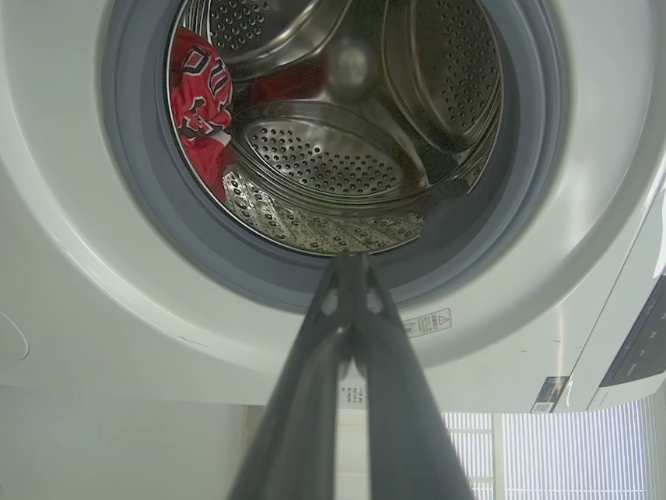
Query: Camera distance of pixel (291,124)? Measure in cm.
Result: 69.1
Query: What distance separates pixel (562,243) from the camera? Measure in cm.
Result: 31.9
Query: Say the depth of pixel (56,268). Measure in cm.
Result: 37.0
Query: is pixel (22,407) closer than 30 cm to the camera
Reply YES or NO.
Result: NO.
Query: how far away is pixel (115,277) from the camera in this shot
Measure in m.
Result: 0.387
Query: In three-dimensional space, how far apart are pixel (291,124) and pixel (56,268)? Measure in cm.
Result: 44.2
